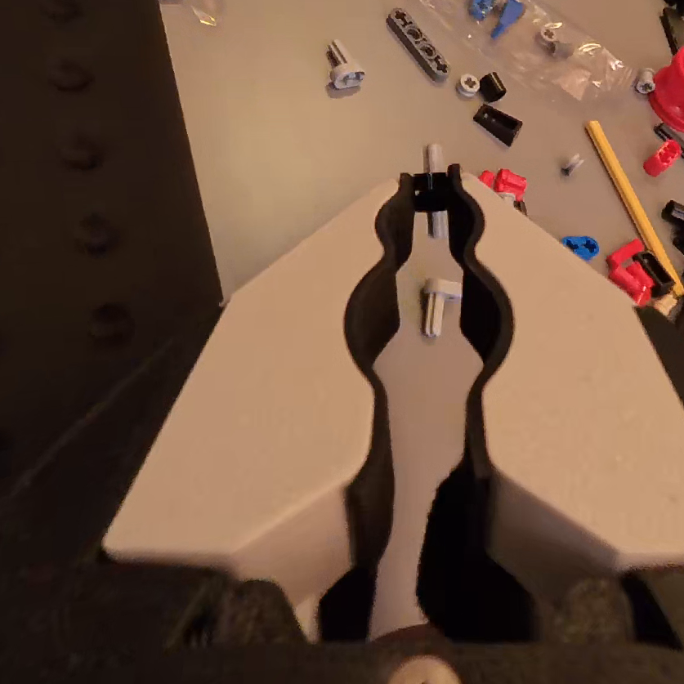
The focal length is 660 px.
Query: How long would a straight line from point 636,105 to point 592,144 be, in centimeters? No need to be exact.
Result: about 3cm
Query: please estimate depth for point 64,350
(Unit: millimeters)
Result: about 147mm
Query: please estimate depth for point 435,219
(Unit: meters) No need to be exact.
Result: about 0.20m
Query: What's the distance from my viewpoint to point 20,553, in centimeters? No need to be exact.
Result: about 7cm
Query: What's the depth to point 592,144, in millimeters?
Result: about 228mm
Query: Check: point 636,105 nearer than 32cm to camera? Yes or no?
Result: yes
